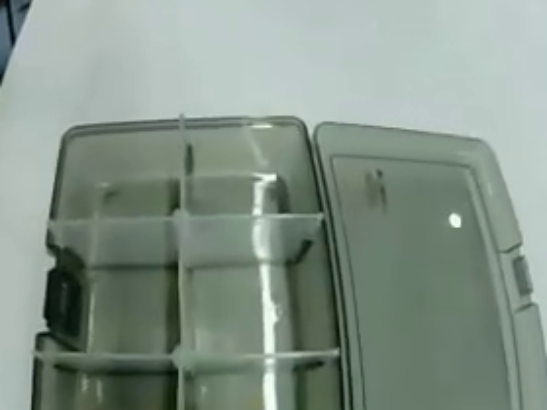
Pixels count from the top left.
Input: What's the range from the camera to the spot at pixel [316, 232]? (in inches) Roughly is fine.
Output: Approximately 7 inches.
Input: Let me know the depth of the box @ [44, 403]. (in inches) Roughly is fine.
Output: Approximately 5 inches.
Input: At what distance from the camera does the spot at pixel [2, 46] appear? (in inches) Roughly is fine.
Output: Roughly 26 inches.
